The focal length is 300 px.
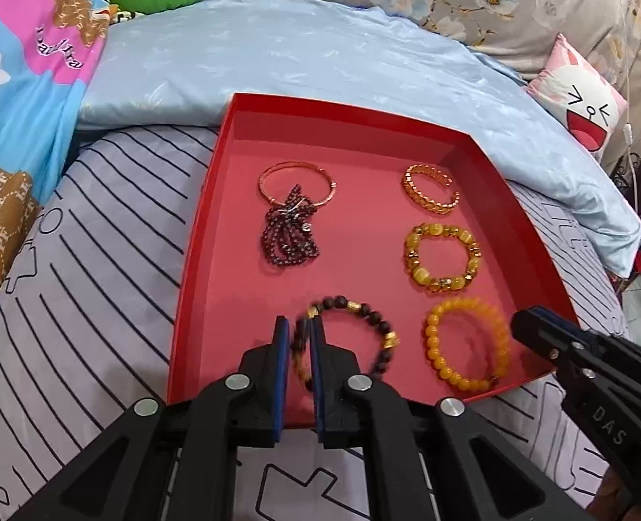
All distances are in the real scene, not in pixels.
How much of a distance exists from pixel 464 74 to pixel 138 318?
2.492 feet

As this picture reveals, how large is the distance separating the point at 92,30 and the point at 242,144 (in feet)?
1.215

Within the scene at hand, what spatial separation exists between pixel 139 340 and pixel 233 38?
1.416ft

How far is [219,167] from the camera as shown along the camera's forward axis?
0.184 metres

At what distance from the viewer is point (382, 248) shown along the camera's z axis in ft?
0.694

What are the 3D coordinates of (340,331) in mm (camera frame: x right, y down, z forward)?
(12, 40, 167)

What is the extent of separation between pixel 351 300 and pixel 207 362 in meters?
0.091

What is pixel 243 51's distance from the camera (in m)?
0.311

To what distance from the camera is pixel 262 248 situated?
18.9cm

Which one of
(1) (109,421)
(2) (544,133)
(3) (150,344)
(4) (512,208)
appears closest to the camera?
(1) (109,421)

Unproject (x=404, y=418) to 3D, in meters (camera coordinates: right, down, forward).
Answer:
(0.021, 0.039, 0.064)

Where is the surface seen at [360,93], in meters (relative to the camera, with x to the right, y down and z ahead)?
(0.047, -0.183, 0.293)

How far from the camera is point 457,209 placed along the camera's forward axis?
0.259m

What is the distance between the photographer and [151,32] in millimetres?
339

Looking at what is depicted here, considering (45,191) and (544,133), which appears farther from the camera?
(544,133)

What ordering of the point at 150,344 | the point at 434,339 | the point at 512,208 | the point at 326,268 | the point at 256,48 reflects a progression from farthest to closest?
the point at 256,48, the point at 512,208, the point at 326,268, the point at 434,339, the point at 150,344

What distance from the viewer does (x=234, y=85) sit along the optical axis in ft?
0.798

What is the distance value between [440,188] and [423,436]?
9.97 inches

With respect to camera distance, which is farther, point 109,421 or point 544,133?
point 544,133

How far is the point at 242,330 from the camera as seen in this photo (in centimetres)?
15.5

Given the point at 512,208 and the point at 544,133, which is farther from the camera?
the point at 544,133

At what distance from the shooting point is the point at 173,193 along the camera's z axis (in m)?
0.201

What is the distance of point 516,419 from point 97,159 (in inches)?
15.48
